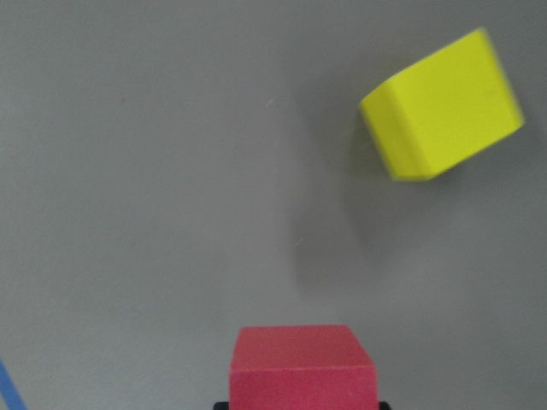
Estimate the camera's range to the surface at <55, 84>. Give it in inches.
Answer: About 8.7 in.
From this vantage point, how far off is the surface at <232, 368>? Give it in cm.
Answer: 13.5 cm, roughly.
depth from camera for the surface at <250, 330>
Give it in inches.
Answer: Roughly 6.7 in.
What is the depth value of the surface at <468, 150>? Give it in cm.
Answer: Roughly 19.1 cm from the viewpoint.
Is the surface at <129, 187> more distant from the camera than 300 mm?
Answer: no
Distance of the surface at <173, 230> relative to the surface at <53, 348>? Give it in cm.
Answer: That's roughly 9.9 cm.
